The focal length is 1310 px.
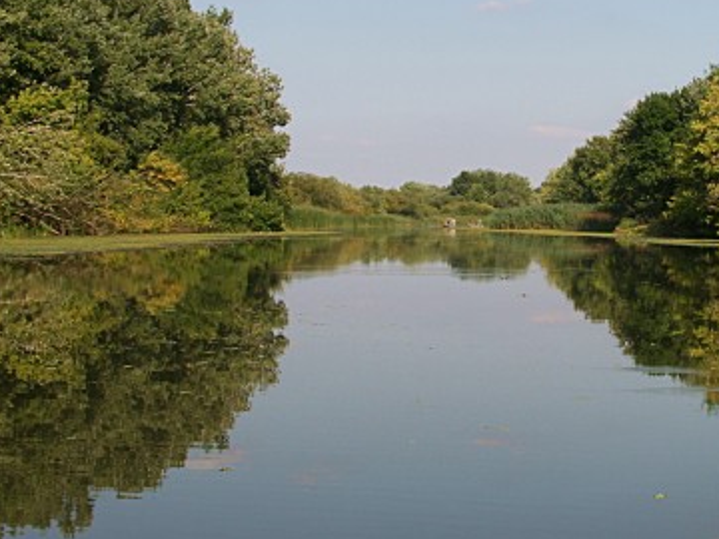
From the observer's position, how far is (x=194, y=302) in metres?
23.1

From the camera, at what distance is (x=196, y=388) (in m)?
12.6

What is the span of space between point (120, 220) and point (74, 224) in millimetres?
4195

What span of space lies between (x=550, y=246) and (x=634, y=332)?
47.6 m

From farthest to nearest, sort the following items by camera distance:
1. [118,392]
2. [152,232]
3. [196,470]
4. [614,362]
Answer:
[152,232]
[614,362]
[118,392]
[196,470]

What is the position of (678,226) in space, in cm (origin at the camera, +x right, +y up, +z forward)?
(1844, 244, 7483)

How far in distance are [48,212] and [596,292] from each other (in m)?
27.2

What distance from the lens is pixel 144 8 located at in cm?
6476

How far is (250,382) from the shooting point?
13177 mm

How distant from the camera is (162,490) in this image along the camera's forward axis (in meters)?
8.34

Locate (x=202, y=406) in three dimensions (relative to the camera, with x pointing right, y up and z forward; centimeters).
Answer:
(-132, -115, 1151)

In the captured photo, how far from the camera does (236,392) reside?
40.9 feet

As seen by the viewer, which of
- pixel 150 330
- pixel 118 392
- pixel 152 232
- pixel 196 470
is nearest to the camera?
pixel 196 470

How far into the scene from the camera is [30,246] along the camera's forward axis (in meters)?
41.7

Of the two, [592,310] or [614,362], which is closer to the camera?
[614,362]

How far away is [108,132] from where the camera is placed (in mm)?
60771

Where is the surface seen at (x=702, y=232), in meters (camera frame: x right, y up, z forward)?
(18.89, 1.99, 71.15)

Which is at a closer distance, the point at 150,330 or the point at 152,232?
the point at 150,330

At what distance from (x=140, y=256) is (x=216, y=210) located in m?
27.6

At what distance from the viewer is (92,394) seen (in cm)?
1205

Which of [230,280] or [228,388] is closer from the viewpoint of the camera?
[228,388]

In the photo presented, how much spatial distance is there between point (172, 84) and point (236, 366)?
5427 centimetres

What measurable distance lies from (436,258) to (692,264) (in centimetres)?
1151
